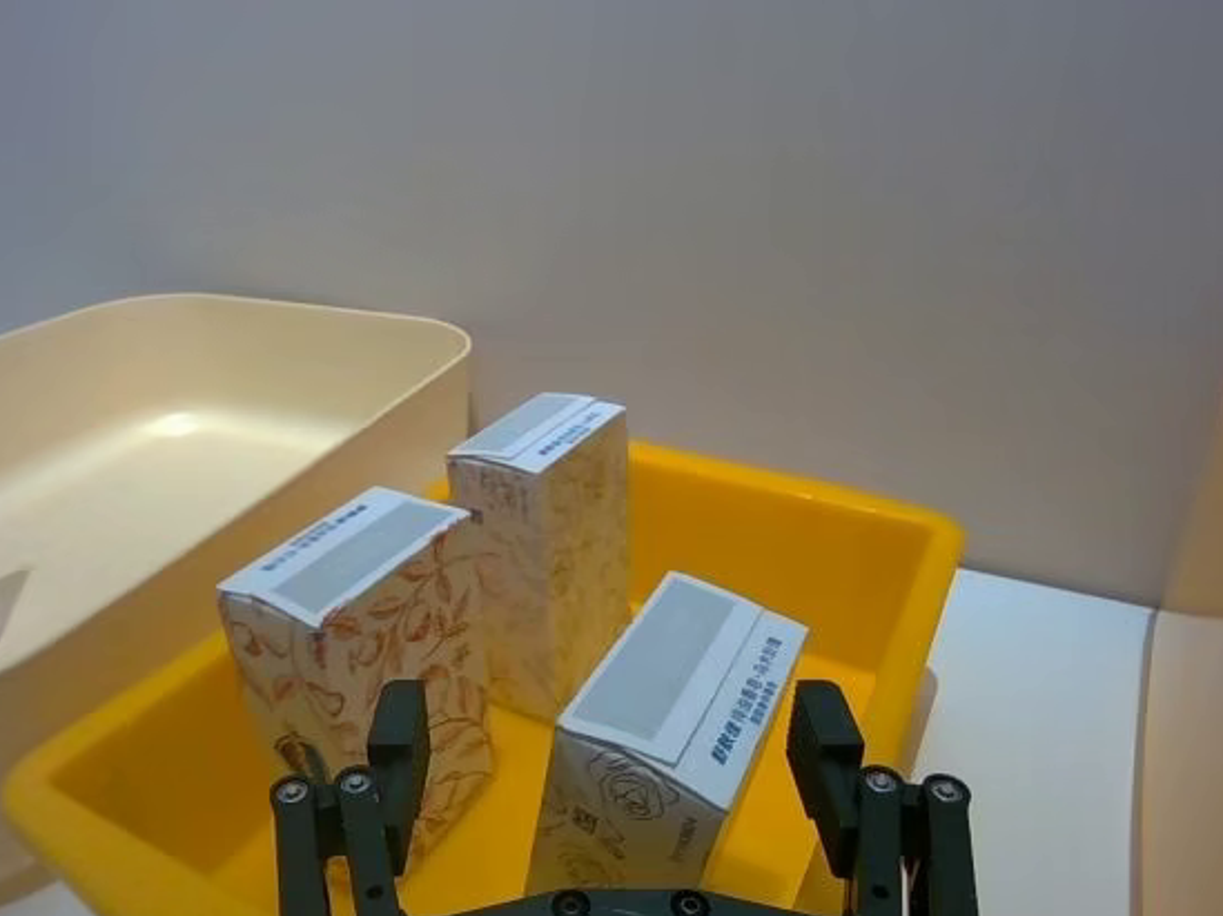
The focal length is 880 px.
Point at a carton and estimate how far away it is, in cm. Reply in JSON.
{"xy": [656, 747], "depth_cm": 16.0}
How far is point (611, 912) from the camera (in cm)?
11.9
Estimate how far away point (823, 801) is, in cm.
15.2
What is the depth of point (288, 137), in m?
0.461
